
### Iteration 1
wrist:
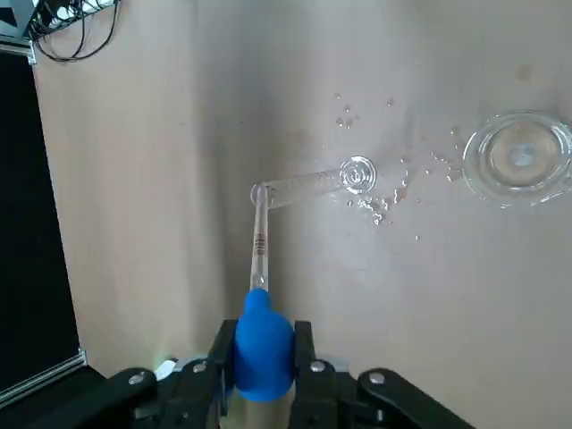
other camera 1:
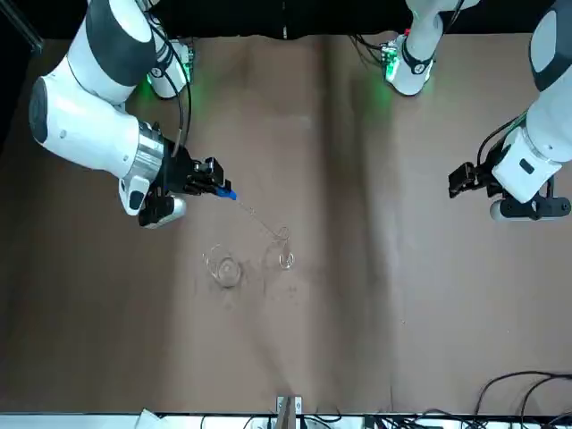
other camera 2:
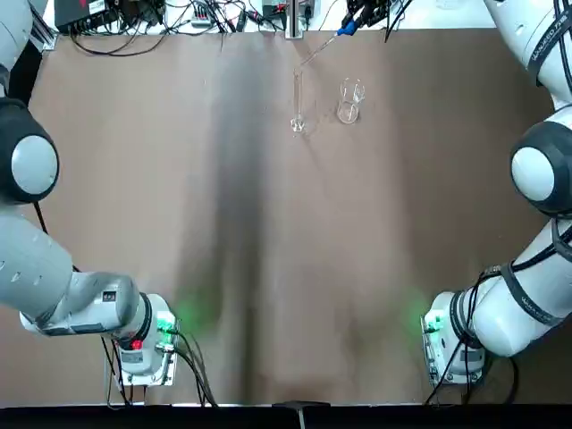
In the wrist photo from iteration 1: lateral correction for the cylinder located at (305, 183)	right

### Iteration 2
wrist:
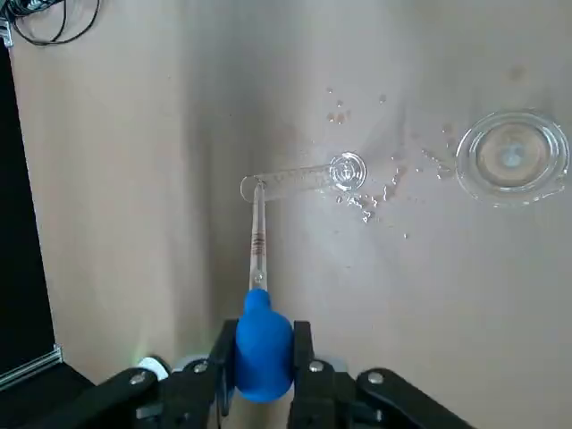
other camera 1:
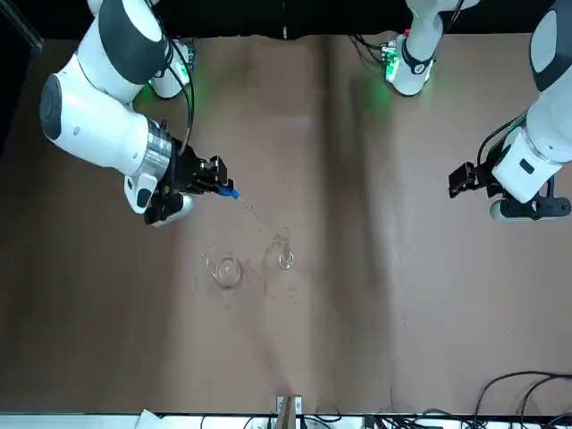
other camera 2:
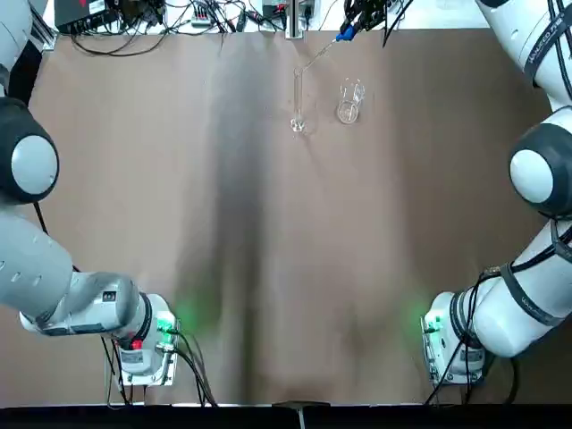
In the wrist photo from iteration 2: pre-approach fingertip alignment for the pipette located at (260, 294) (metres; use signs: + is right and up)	-0.004, 0.017
